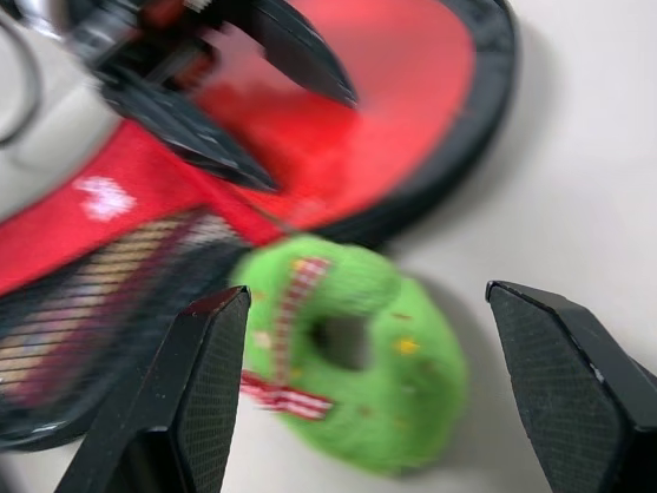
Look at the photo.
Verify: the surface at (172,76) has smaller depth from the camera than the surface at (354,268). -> no
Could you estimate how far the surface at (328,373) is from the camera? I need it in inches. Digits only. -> 5.7
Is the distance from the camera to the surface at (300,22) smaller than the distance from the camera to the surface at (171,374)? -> no
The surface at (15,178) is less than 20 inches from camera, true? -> yes
